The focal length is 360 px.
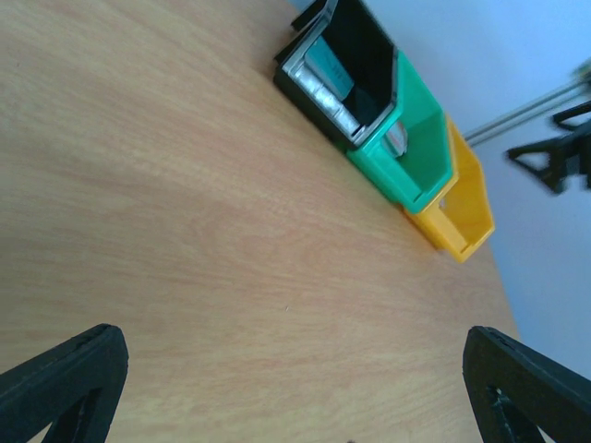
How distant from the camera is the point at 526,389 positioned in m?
0.07

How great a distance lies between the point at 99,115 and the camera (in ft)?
0.73

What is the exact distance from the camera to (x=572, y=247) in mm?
654

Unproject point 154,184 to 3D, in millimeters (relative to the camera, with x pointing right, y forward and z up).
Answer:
(-89, 234, 22)

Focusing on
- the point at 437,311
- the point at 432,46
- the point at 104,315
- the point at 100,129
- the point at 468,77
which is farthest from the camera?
the point at 468,77

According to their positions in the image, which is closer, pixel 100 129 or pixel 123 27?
pixel 100 129

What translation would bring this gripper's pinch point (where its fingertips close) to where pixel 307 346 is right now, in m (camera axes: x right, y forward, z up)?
(0.010, 0.180, -0.064)

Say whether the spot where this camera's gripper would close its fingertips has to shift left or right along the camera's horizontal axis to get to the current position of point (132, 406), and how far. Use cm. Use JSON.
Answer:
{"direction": "left", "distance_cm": 8.0}

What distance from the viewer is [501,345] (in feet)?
0.26

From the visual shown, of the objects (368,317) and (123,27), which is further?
(368,317)

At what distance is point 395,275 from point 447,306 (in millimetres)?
121

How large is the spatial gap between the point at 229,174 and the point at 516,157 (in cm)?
36.2

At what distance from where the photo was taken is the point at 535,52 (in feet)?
2.05

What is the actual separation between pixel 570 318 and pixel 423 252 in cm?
36.7

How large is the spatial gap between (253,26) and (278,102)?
0.10 meters

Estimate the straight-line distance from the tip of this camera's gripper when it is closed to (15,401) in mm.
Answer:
59

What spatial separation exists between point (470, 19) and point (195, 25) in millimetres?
450

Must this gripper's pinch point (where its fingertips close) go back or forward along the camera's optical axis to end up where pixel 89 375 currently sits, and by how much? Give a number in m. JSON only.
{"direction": "back", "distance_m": 0.018}

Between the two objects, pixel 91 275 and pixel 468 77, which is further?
pixel 468 77

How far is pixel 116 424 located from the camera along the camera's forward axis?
6.73 inches

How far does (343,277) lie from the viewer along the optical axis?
1.115 ft

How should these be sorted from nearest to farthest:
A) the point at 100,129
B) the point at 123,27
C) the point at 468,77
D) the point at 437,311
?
the point at 100,129 → the point at 123,27 → the point at 437,311 → the point at 468,77

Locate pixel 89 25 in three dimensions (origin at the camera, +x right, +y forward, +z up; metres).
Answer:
(-0.137, 0.241, 0.131)

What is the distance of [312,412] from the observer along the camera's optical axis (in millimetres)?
256

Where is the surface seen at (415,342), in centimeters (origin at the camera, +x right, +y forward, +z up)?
(13.2, 38.7, -13.4)

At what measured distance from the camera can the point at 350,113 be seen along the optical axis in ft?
1.25

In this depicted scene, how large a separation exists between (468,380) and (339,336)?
0.22 meters
